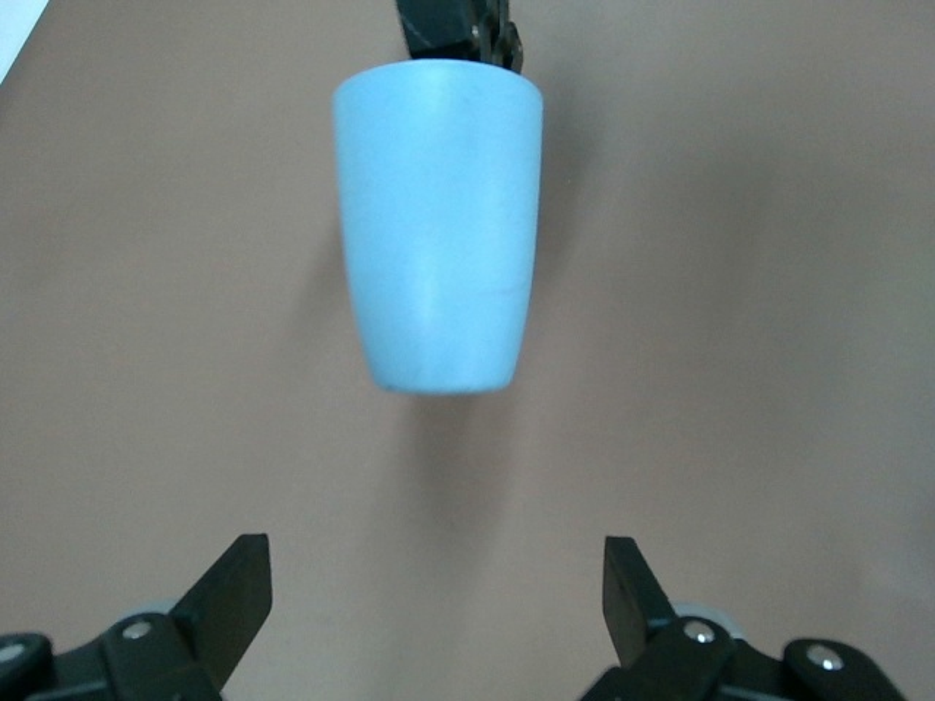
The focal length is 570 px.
What's the overall length of the cup?
11.9 cm
The cup — how wide is it in reality?
7.5 cm
